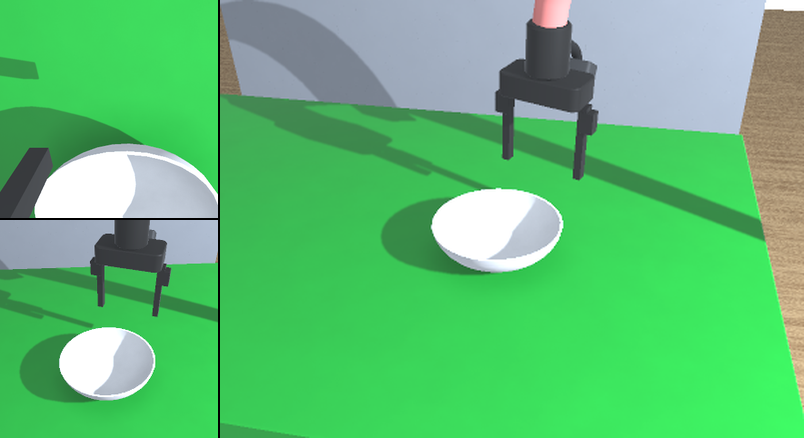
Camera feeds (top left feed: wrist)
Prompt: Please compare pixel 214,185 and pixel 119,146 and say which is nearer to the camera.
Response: pixel 119,146

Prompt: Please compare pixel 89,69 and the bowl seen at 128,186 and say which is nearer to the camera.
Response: pixel 89,69

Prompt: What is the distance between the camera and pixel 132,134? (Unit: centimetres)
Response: I'd say 20.8 centimetres.

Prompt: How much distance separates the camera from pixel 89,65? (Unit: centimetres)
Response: The depth is 18.2 centimetres.

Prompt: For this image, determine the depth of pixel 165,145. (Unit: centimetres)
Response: 20.9 centimetres from the camera.

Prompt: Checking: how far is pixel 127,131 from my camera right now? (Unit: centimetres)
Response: I'd say 20.7 centimetres.

